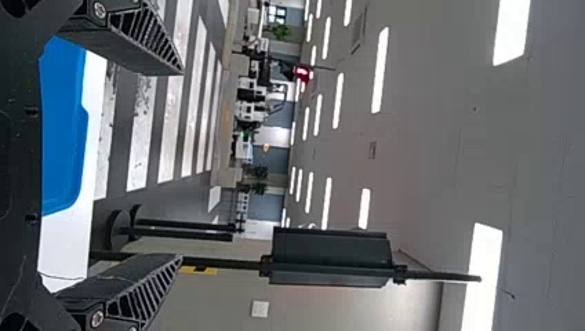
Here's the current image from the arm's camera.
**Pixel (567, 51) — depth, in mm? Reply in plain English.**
In camera coordinates, pixel (567, 51) has a depth of 1667 mm.

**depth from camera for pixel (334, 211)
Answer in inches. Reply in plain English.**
The range from the camera to pixel (334, 211) is 233.6 in.

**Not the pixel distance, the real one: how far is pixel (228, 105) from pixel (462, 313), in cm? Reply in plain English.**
The distance from pixel (228, 105) to pixel (462, 313) is 577.1 cm.

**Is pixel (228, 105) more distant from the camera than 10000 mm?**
Nope

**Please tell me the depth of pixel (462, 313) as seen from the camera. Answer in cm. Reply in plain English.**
Seen from the camera, pixel (462, 313) lies at a depth of 222.9 cm.

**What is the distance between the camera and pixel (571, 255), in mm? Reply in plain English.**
From the lens, pixel (571, 255) is about 1532 mm away.

